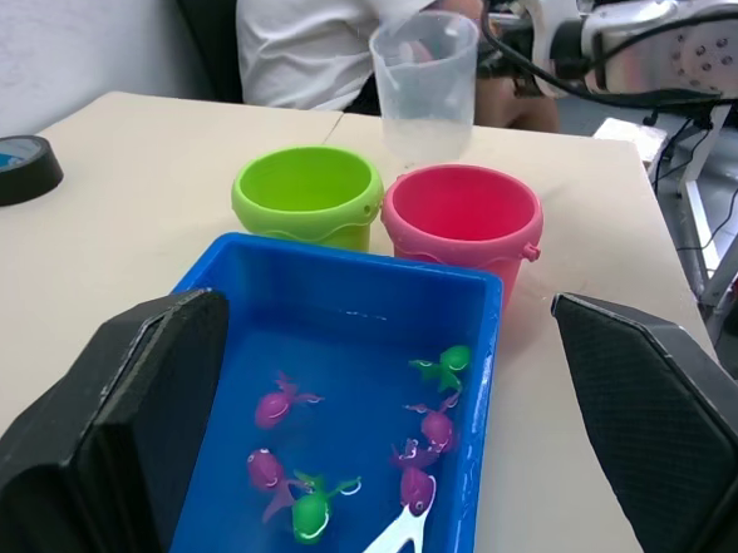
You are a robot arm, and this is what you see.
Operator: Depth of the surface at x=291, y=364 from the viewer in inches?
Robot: About 13.7 inches from the camera.
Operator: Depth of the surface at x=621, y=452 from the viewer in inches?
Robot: About 2.9 inches from the camera.
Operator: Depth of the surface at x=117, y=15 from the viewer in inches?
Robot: About 32.2 inches from the camera.
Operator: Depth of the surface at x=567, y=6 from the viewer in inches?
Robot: About 14.9 inches from the camera.
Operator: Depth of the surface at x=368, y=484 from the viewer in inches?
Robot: About 10.7 inches from the camera.
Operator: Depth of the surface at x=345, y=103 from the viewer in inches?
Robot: About 37.5 inches from the camera.
